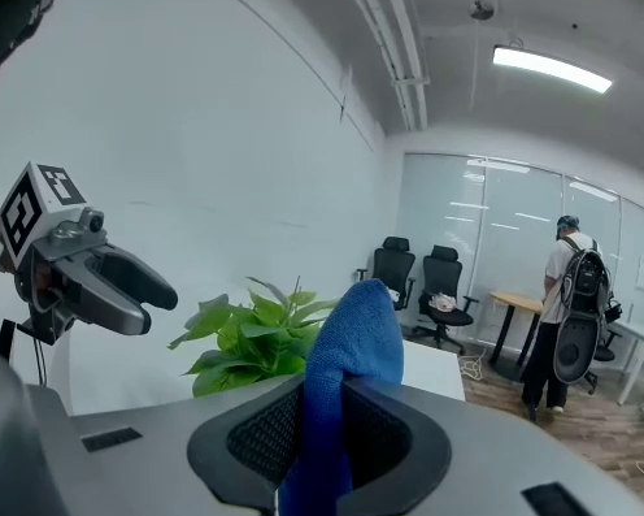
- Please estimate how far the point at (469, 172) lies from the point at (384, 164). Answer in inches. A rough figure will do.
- Around 43 inches, point to point.
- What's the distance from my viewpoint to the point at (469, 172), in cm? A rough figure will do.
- Roughly 199 centimetres from the viewpoint.
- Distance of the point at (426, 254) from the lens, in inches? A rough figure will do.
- It's about 90 inches away.
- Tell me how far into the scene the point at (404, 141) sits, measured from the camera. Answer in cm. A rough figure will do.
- Roughly 234 centimetres from the viewpoint.
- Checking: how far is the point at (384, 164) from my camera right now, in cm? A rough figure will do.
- Estimated at 249 centimetres.
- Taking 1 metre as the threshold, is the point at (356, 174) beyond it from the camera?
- Yes.
